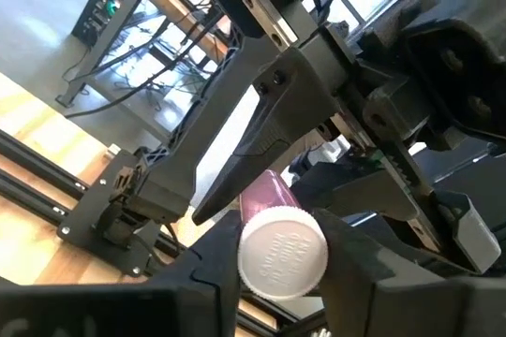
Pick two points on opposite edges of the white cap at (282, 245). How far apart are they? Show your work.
Actual size ≈ 2.7 cm
Endpoints: (282, 206), (282, 300)
Size in the image = 300 - 206 = 94 px
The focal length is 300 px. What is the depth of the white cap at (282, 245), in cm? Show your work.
Depth = focal length * actual size / size in the image = 300 * 2.7 / 94 = 8.6 cm
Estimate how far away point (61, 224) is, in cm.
38.9
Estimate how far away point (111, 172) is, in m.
0.489
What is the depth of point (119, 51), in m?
2.162
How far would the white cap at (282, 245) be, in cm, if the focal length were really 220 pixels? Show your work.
Depth = focal length * actual size / size in the image = 220 * 2.7 / 94 = 6.3 cm
